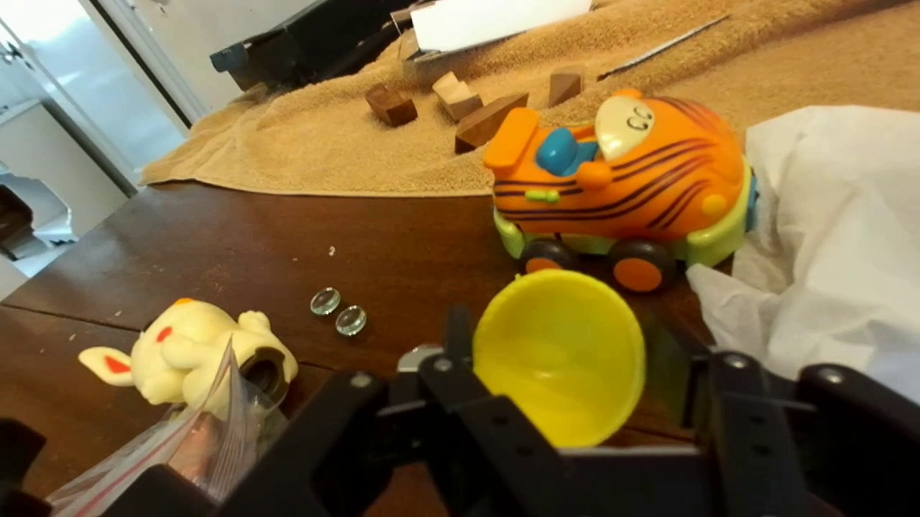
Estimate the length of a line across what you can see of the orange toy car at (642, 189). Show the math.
Actual size ≈ 11.9 cm
Edges: (494, 214), (750, 172)
Apparent size = sqrt((750 - 494)^2 + (214 - 172)^2) = 259 px
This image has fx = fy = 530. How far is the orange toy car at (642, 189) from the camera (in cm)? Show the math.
Distance from the camera = focal length * actual size / apparent size = 530 * 11.9 / 259 = 24.4 cm
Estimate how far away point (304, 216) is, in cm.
42.9
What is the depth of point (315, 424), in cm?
10.1
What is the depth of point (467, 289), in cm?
28.8
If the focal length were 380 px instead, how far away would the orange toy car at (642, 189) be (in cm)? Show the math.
Distance from the camera = focal length * actual size / apparent size = 380 * 11.9 / 259 = 17.5 cm
